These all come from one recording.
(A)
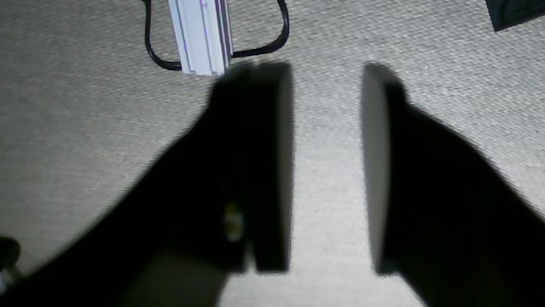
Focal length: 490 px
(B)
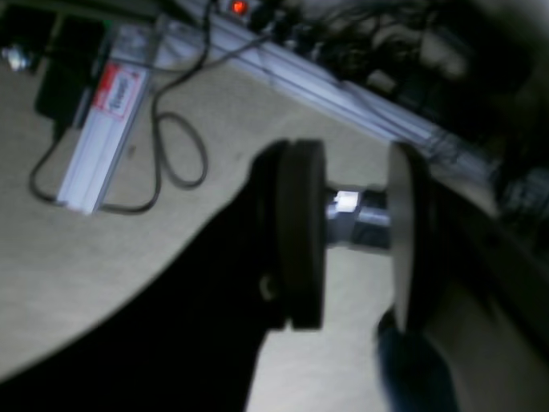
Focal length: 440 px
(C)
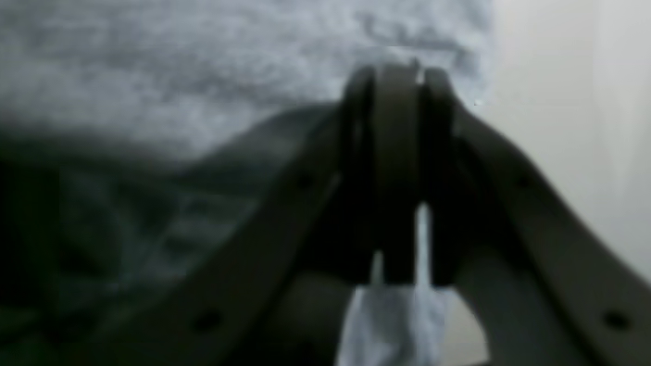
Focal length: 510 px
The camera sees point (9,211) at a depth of 0.15 m.
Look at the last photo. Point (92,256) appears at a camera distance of 0.15 m.
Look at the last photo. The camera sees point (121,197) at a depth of 0.15 m.
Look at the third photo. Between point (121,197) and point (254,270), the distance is 0.09 m.
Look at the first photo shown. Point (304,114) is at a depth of 0.79 m.
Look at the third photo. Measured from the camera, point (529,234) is 0.07 m away.
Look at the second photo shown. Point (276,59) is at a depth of 0.71 m.
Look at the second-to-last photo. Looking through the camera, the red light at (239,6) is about 0.69 m away.
